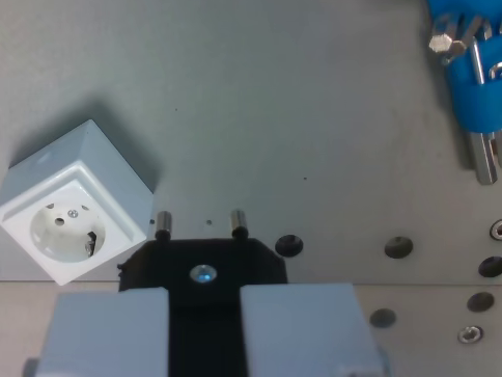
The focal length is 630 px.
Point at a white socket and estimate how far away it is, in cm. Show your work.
Position in the image: (74, 202)
Endpoints: (24, 248), (128, 164)
Apparent size = sqrt((128 - 24)**2 + (248 - 164)**2) = 134 px
True size ~ 7.4 cm
Depth = focal length * true size / apparent size = 630 * 7.4 / 134 = 34.8 cm
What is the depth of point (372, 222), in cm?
39.7
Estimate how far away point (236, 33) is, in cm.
33.7
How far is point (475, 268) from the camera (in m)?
0.415
